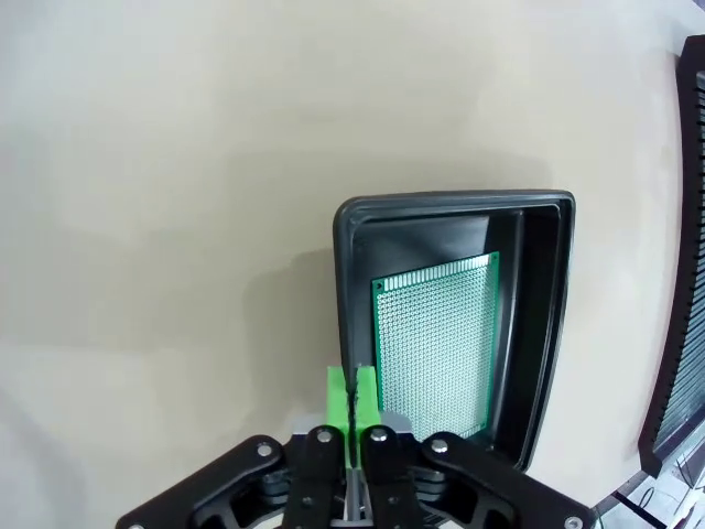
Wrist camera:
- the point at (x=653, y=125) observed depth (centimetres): 23.9
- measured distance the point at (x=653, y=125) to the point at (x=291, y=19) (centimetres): 28.6
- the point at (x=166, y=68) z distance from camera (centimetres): 13.7
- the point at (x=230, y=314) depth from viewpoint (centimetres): 17.1
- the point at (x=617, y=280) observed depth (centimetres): 25.7
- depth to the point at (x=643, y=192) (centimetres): 24.8
